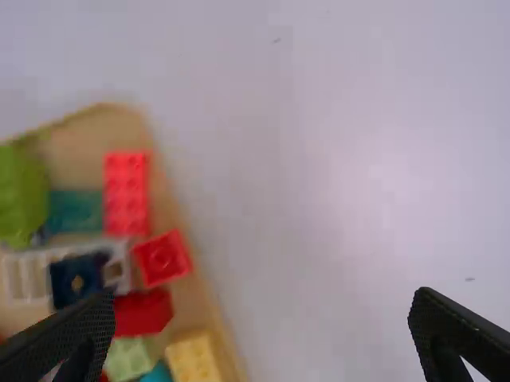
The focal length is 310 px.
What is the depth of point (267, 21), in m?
0.234
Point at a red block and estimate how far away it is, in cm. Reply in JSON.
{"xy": [127, 192], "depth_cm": 22.9}
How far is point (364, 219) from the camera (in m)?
0.234
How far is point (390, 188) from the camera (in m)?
0.233
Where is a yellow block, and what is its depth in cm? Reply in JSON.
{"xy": [193, 360], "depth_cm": 22.1}
